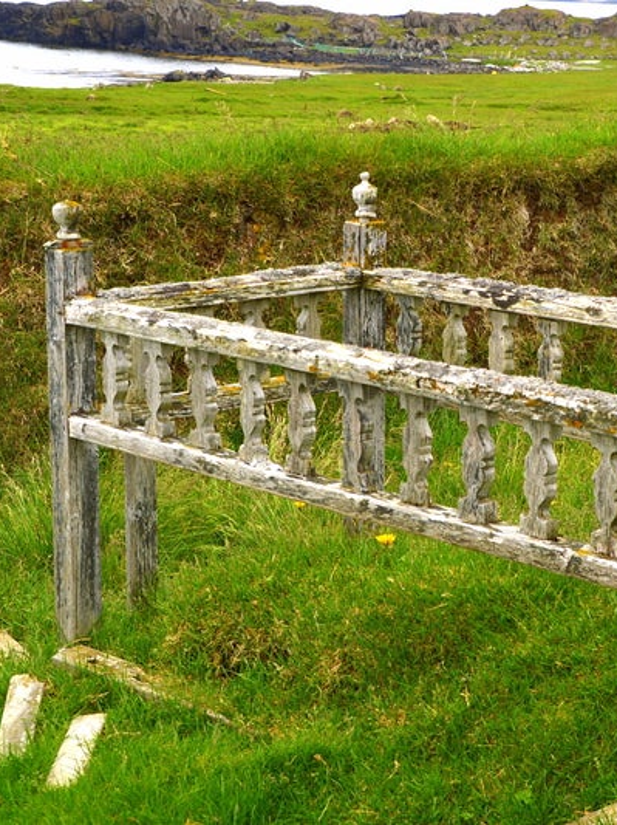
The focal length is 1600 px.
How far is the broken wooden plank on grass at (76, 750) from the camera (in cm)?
611.1
